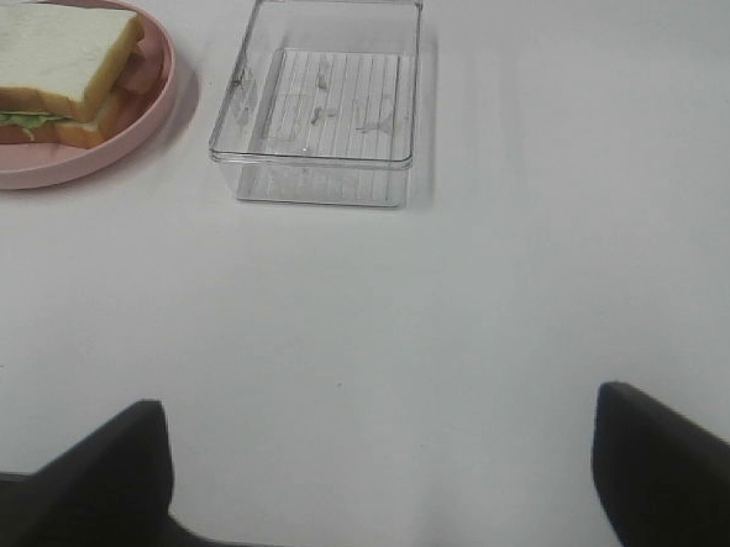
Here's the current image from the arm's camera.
Q1. Along the viewing direction, how far away is the plate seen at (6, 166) in centimeters?
A1. Somewhere near 44.2 centimeters.

Q2. How far forward of the tool tip is the bread seen at (53, 58), along the tool axis in centimeters?
A2. 37.8 centimeters ahead.

Q3. For the plate, what's the left/right correction for the gripper in centimeters?
A3. It comes to 25.2 centimeters to the left.

Q4. My fingers vs the bread seen at (53, 58): how far apart, left to right in centimeters?
A4. About 22.2 centimeters to the left.

Q5. Up or down in the image to point at the bread seen at (53, 58)?
A5. That's a move up.

